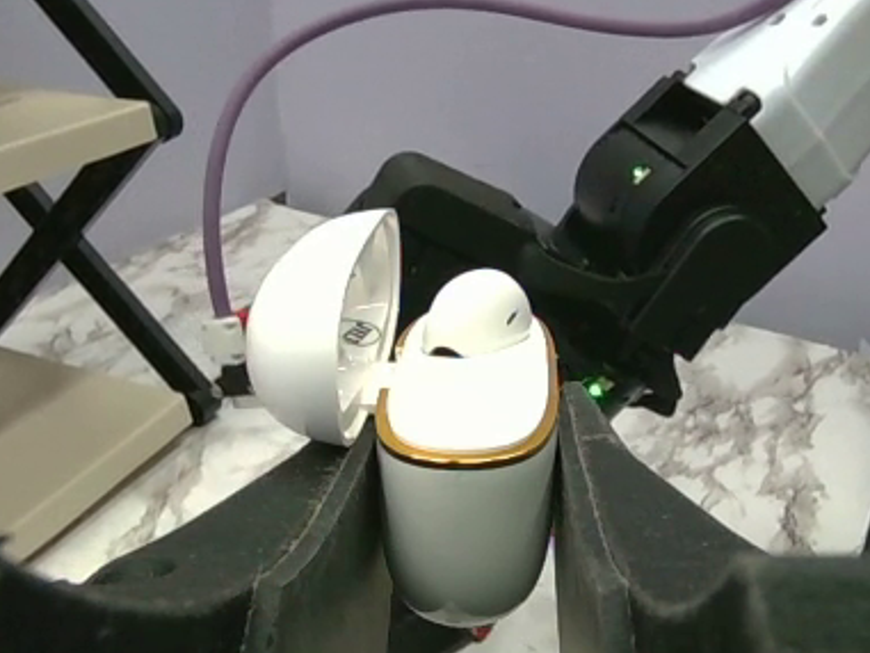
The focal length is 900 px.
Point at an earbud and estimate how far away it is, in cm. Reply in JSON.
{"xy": [480, 316], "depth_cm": 12.9}
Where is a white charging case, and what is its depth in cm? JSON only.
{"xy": [466, 428], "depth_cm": 10.6}
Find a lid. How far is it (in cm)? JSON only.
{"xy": [323, 313], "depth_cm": 10.3}
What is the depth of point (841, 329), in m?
0.806
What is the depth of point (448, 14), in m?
0.876
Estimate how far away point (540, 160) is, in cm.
88.8
